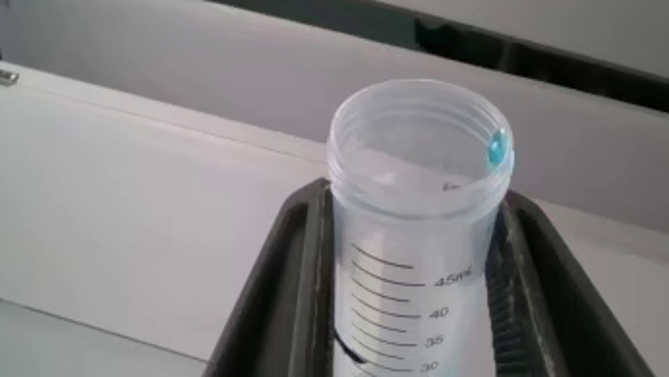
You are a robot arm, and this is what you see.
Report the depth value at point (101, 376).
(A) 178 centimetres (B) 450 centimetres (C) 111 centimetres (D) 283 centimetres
(C)

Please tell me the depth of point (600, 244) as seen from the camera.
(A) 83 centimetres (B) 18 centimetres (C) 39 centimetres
(A)

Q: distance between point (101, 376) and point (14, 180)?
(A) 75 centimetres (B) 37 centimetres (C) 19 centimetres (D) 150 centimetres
(B)

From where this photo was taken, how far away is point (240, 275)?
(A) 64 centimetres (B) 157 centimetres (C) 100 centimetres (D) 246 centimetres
(C)

